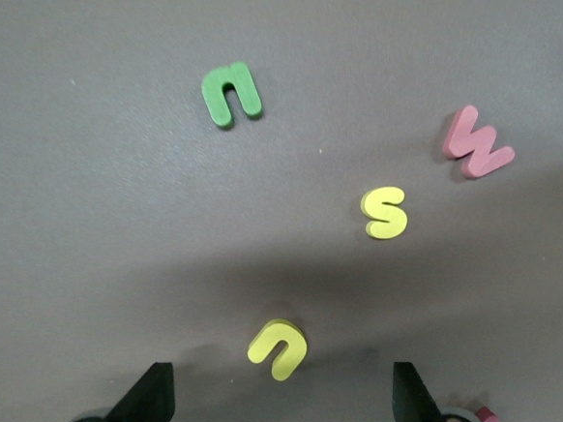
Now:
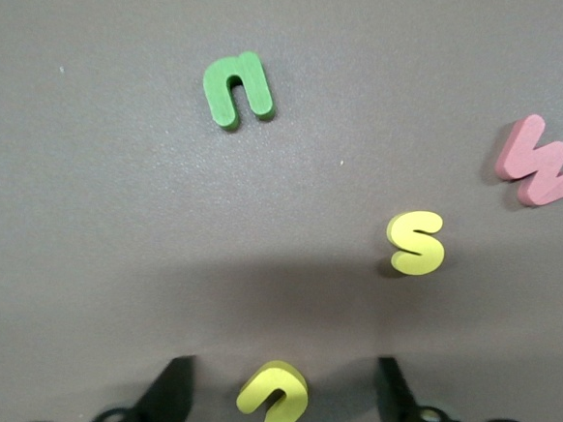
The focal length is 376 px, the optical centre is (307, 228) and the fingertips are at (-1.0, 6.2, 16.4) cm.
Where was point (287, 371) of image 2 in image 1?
[288, 325]
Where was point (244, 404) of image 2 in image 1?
[254, 355]
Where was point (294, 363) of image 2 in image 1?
[292, 319]
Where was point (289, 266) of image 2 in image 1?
[283, 240]
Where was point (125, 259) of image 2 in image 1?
[142, 244]
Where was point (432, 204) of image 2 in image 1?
[396, 181]
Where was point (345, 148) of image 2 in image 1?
[323, 139]
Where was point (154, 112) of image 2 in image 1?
[158, 116]
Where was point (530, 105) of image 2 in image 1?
[466, 98]
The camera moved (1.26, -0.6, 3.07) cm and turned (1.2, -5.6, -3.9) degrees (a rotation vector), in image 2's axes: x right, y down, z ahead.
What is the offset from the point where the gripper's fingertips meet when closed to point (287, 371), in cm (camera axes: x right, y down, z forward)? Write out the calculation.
In image 1: (288, 325)
Lens distortion: small
Without the rotation = (288, 325) rotated by (-1.2, 5.6, 3.9) degrees = (318, 333)
Shift in y = 333 - 371 = -38 px
Pixels from centre = 333 - 228 = 105 px
Depth = (focal length * move down - pixels from centre * move ahead) / shift = (376 * (-0.6) - 105 * 3.07) / (-38) = (-225.6 - 322.35) / (-38) = -547.95 / (-38) = 14.4 cm
Right of the camera = (x - centre x) * depth / focal length = (287 - 307) * 14.4 / 376 = -0.8 cm
Down from the camera = (y - centre y) * depth / focal length = (371 - 228) * 14.4 / 376 = 5.5 cm
Offset = (right, down, depth) - fingertips = (-0.8, 5.5, 14.4) - (-1.0, 6.2, 16.4) = (0.2, -0.7, -2.0) cm
If I closed now, would that point be between the fingertips? yes
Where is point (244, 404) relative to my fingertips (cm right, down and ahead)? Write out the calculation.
In image 1: (254, 355)
Lens distortion: small
Without the rotation = (254, 355) rotated by (-1.2, 5.6, 3.9) degrees = (282, 360)
Shift in y = 360 - 404 = -44 px
Pixels from centre = 360 - 228 = 132 px
Depth = (focal length * move down - pixels from centre * move ahead) / shift = (376 * (-0.6) - 132 * 3.07) / (-44) = (-225.6 - 405.24) / (-44) = -630.84 / (-44) = 14.3 cm
Right of the camera = (x - centre x) * depth / focal length = (244 - 307) * 14.3 / 376 = -2.4 cm
Down from the camera = (y - centre y) * depth / focal length = (404 - 228) * 14.3 / 376 = 6.7 cm
Offset = (right, down, depth) - fingertips = (-2.4, 6.7, 14.3) - (-1.0, 6.2, 16.4) = (-1.4, 0.5, -2.1) cm
If I closed now, would that point be between the fingertips? yes
